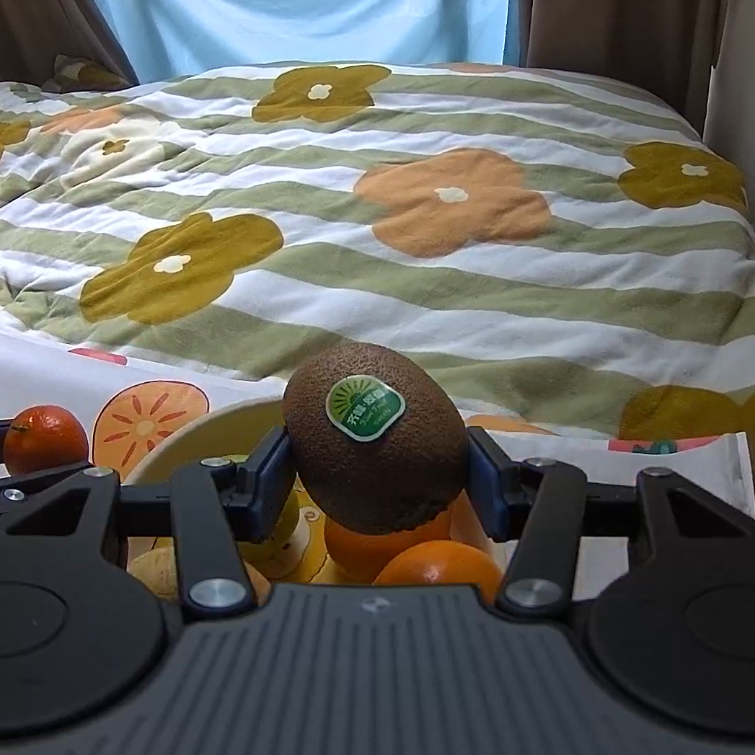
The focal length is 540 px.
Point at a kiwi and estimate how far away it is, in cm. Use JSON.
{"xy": [384, 473], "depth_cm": 11.9}
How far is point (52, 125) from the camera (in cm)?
109.8
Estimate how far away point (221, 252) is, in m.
0.731
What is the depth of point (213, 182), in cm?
89.2
